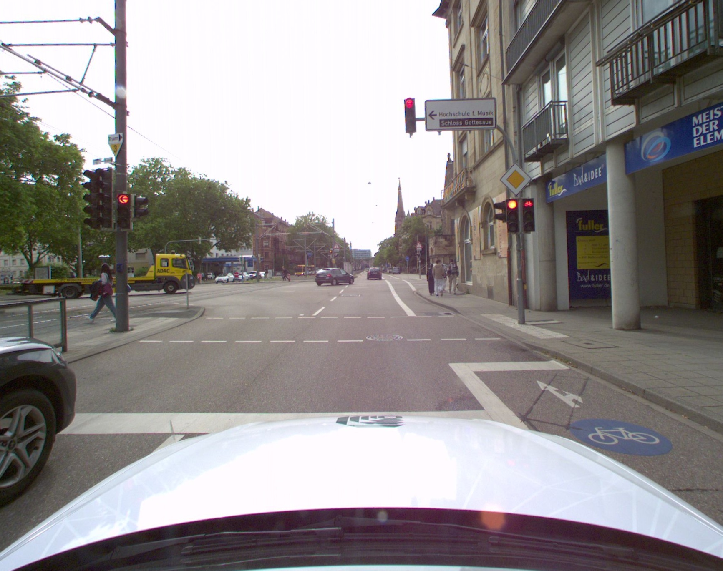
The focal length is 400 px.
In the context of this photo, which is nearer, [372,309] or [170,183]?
[372,309]

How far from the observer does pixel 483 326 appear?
9775 millimetres

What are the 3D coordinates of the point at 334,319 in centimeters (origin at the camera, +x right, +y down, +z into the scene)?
(-80, 95, 1181)

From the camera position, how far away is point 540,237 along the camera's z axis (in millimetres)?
12074

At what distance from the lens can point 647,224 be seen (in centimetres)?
1201

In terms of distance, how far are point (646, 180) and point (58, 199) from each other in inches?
1693

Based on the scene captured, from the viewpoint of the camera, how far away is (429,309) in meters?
14.1

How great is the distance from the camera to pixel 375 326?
10.3 metres

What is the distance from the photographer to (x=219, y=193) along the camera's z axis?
74.1 meters

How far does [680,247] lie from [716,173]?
2.23 m

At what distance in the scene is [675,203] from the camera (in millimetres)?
11536

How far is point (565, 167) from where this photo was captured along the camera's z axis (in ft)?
37.4

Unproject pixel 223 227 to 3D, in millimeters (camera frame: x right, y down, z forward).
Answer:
(-24683, -10207, 71671)

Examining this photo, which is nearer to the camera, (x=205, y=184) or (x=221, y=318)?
(x=221, y=318)

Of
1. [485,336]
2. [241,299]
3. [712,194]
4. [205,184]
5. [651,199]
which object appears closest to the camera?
[485,336]

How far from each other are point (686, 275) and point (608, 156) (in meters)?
5.44

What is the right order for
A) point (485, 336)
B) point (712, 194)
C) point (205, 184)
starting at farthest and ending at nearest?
point (205, 184) → point (712, 194) → point (485, 336)

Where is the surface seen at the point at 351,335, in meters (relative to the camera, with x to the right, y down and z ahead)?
(-0.24, 1.07, 8.80)

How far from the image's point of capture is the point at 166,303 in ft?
61.5

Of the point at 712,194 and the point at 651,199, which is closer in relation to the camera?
the point at 712,194

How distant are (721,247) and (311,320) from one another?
1115 centimetres

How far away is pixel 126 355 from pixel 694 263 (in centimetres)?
1386

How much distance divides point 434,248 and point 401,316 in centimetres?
6094
